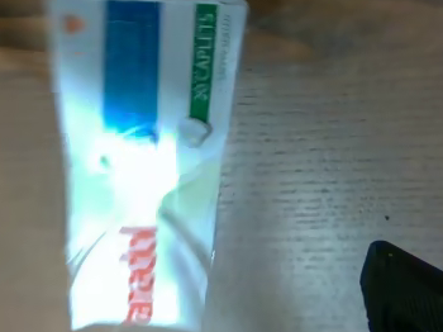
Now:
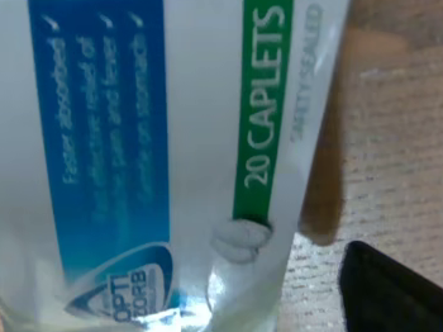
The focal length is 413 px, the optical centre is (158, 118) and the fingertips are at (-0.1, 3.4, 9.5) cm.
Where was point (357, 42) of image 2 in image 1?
[283, 47]
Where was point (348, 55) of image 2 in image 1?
[280, 54]
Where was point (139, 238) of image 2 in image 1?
[142, 120]
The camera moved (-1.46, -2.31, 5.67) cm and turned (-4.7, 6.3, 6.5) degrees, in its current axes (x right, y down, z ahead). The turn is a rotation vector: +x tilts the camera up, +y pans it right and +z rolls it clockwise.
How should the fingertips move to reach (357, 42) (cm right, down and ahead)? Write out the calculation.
Same point in image 1: (283, 47)
Lens distortion: small
Corrected for the turn = (283, 47) rotated by (4.7, -6.3, -6.5) degrees = (226, 3)
Shift in x = 226 - 357 = -131 px
Pixels from centre = 226 - 158 = 68 px
Depth = (focal length × move right - pixels from centre × move ahead) / shift = (413 × (-1.46) - 68 × 5.67) / (-131) = (-602.98 - 385.56) / (-131) = -988.54 / (-131) = 7.5 cm
Right of the camera = (x - centre x) × depth / focal length = (357 - 158) × 7.5 / 413 = 3.6 cm
Down from the camera = (y - centre y) × depth / focal length = (42 - 118) × 7.5 / 413 = -1.4 cm
From the fingertips = (right, down, depth) - fingertips = (3.6, -1.4, 7.5) - (-0.1, 3.4, 9.5) = (3.7, -4.8, -2.0) cm
Is that point where the fingertips would close? no
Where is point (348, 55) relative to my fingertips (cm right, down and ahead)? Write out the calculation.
Same point in image 1: (280, 54)
Lens distortion: small
Corrected for the turn = (280, 54) rotated by (4.7, -6.3, -6.5) degrees = (224, 10)
Shift in x = 224 - 348 = -124 px
Pixels from centre = 224 - 158 = 66 px
Depth = (focal length × move right - pixels from centre × move ahead) / shift = (413 × (-1.46) - 66 × 5.67) / (-124) = (-602.98 - 374.22) / (-124) = -977.2 / (-124) = 7.9 cm
Right of the camera = (x - centre x) × depth / focal length = (348 - 158) × 7.9 / 413 = 3.6 cm
Down from the camera = (y - centre y) × depth / focal length = (55 - 118) × 7.9 / 413 = -1.2 cm
From the fingertips = (right, down, depth) - fingertips = (3.6, -1.2, 7.9) - (-0.1, 3.4, 9.5) = (3.7, -4.6, -1.6) cm
Is that point where the fingertips would close? no
